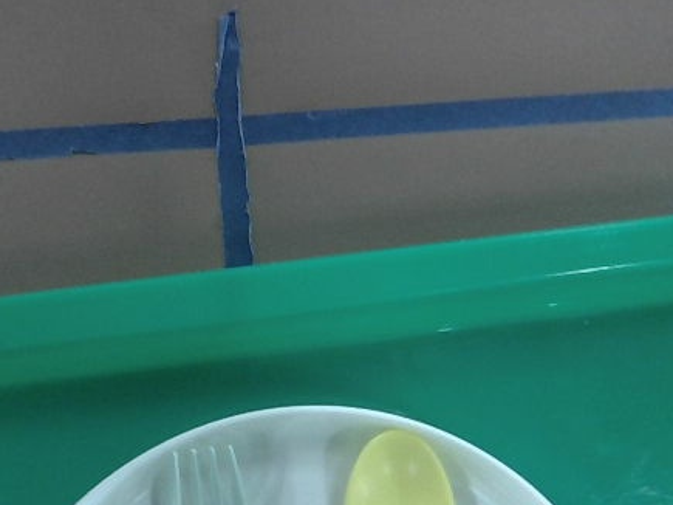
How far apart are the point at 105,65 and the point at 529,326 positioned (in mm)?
160

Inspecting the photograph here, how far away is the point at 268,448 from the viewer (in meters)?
0.205

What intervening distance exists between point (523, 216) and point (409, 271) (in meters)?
0.062

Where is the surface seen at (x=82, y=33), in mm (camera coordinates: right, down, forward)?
(-82, -71, 234)

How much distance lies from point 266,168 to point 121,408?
88 millimetres

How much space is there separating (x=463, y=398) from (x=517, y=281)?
48mm

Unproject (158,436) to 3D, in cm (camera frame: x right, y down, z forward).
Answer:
(-5.4, 5.6, 21.4)

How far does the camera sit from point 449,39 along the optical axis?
244 millimetres

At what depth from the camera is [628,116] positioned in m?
0.246

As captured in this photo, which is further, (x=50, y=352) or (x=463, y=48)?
(x=463, y=48)

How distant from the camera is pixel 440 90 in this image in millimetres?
241

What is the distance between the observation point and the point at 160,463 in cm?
19.3

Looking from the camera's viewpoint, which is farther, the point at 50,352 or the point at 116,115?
the point at 116,115

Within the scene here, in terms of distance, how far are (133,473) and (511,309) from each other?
12.1cm

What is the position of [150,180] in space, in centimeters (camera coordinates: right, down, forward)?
(-6.0, -2.3, 22.9)

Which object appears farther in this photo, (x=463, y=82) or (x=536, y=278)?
(x=463, y=82)

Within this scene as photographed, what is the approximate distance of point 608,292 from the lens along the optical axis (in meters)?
0.223

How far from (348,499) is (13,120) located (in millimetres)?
158

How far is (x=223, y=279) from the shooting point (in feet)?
0.624

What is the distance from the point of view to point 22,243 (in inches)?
8.79

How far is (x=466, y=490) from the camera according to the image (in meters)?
0.207
